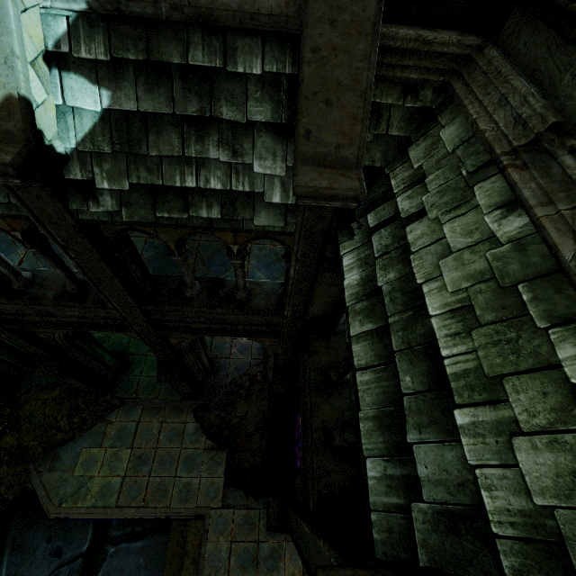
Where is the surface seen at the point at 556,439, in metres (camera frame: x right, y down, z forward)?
(1.50, 0.85, 1.61)

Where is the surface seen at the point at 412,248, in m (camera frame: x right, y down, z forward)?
(1.20, -0.38, 2.78)

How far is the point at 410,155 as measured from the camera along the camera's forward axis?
10.9 ft

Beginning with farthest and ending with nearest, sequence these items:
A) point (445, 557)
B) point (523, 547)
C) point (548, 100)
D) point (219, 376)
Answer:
point (219, 376) > point (548, 100) > point (445, 557) > point (523, 547)

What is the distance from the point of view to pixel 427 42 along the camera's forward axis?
3.15 metres

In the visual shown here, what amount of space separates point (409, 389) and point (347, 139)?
7.77ft

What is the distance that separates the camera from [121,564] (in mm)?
8336

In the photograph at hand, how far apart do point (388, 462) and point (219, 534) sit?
9315 mm

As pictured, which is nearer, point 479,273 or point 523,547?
point 523,547

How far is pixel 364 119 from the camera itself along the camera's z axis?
9.18 ft

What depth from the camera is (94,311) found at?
6039mm

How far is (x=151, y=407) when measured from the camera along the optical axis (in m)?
10.4

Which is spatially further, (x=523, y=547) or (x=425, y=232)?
(x=425, y=232)

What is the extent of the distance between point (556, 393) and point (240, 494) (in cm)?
1018

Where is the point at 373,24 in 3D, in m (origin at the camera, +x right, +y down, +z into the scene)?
(0.77, -2.37, 2.59)

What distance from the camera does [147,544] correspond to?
862cm

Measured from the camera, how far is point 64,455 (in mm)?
9375

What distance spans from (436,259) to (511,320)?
78cm

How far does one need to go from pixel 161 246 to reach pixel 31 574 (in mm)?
9958

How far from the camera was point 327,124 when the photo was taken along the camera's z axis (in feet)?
9.18

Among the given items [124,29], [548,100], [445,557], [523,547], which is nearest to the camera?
[523,547]

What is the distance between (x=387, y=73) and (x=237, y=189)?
2.11 metres
